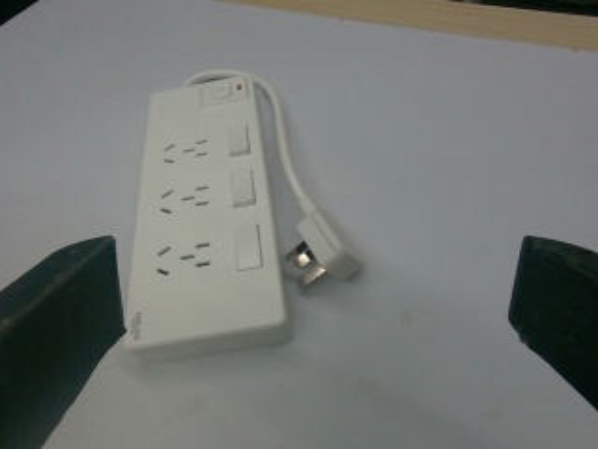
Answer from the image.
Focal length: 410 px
> in this photo, which way does the plug have to slide to end up at the power strip: right or left?
left
> Does the power strip measure wider than 2 in?
yes
